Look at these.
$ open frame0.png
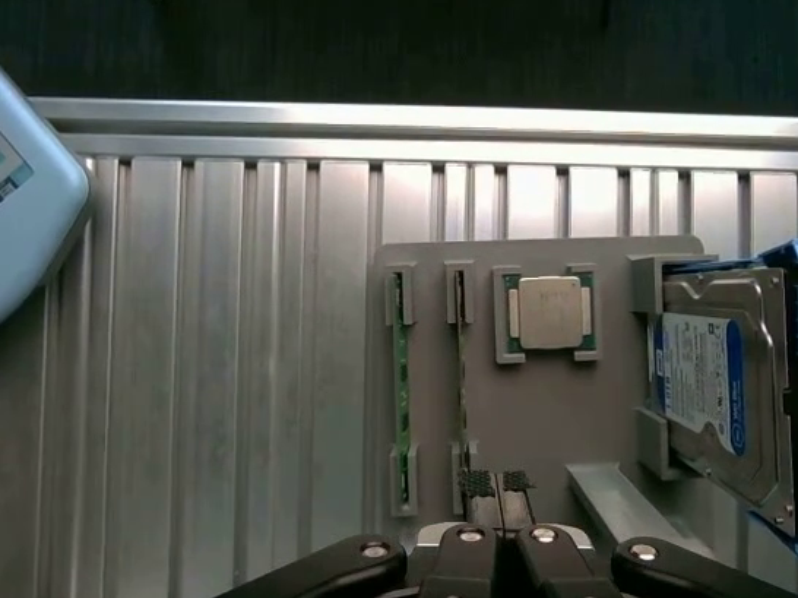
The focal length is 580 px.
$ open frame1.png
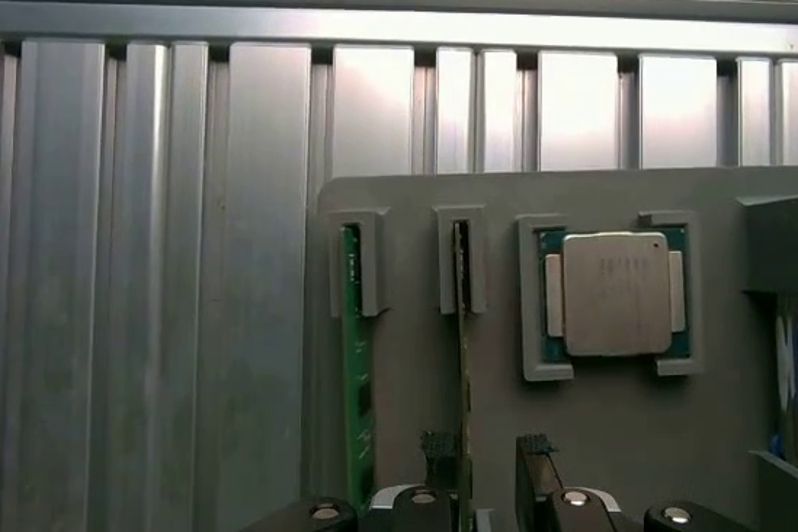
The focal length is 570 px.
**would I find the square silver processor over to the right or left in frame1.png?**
right

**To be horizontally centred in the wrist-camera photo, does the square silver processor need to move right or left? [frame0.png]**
left

